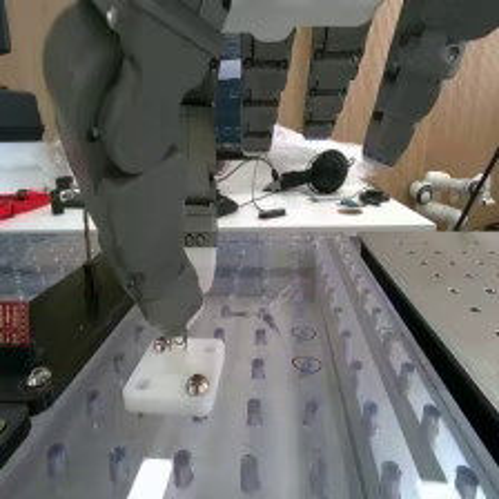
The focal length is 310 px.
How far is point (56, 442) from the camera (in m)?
0.117
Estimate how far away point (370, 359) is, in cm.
15.5
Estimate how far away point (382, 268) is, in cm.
26.0
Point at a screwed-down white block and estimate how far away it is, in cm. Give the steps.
Position in the image: (159, 386)
Opposite edges: (130, 377), (219, 377)
Apparent size = 219 − 130 = 89 px
Real size ≈ 4.0 cm
Depth = focal length × real size / apparent size = 310 × 4.0 / 89 = 13.9 cm
